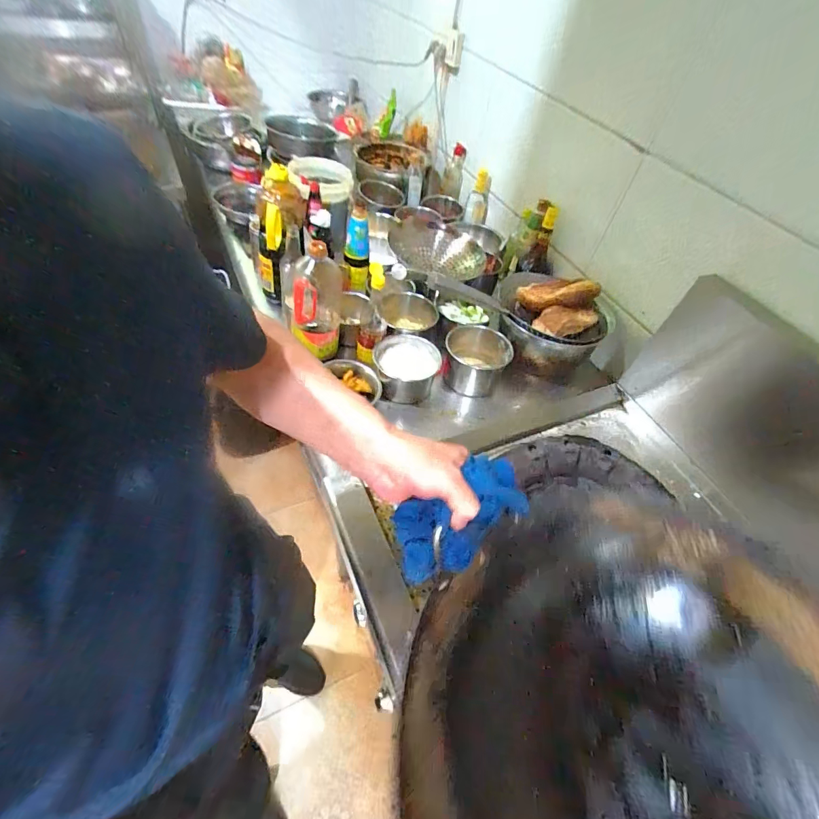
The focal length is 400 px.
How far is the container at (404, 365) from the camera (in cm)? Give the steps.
Endpoints: (408, 334), (408, 404)
Actual size ~ 16.4 cm
Size in the image = 404 - 334 = 70 px
Depth = focal length * actual size / size in the image = 400 * 16.4 / 70 = 93.7 cm
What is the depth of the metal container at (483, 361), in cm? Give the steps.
Endpoints: (475, 325), (475, 398)
Actual size ~ 18.0 cm
Size in the image = 398 - 325 = 73 px
Depth = focal length * actual size / size in the image = 400 * 18.0 / 73 = 98.6 cm
